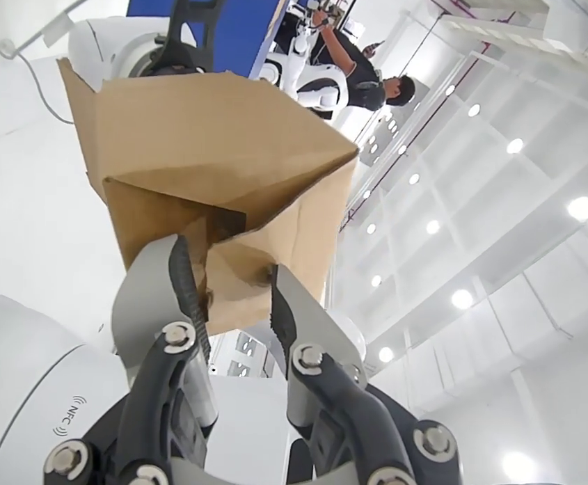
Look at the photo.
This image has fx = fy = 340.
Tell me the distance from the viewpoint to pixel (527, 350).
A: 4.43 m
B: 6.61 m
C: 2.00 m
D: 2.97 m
A
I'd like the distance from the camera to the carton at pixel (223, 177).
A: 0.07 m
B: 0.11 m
B
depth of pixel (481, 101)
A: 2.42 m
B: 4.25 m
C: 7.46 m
C
